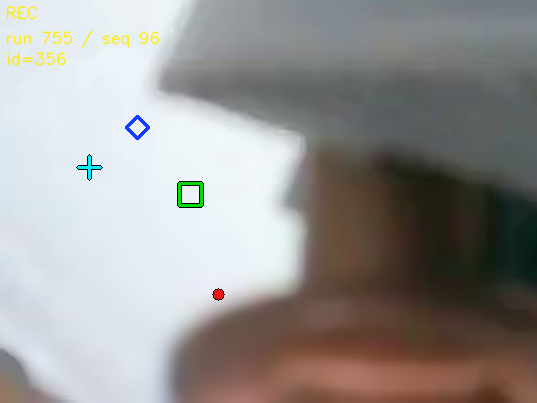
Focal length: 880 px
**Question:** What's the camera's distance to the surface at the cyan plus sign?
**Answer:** Around 27.6 cm

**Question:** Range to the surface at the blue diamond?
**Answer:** Around 28.6 cm

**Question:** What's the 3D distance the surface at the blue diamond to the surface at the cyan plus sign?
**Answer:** Around 2.0 cm

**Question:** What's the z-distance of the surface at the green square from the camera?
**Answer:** Around 27.5 cm

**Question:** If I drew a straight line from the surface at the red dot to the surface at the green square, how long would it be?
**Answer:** Around 3.5 cm

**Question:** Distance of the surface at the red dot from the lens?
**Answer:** Around 25.8 cm

